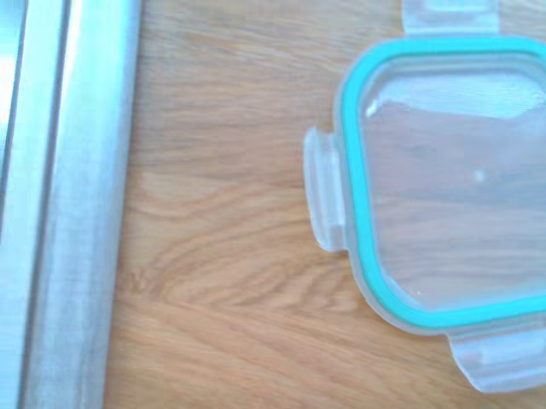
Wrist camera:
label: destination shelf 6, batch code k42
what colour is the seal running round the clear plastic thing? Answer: the seal is turquoise.
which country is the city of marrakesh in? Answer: morocco
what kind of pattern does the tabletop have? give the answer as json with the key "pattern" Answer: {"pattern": "wood grain"}
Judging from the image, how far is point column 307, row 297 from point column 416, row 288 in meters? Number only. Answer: 0.051
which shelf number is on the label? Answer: shelf 6
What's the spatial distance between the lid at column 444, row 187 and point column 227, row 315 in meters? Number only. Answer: 0.115
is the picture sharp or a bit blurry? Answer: it's a bit blurry and soft all over.
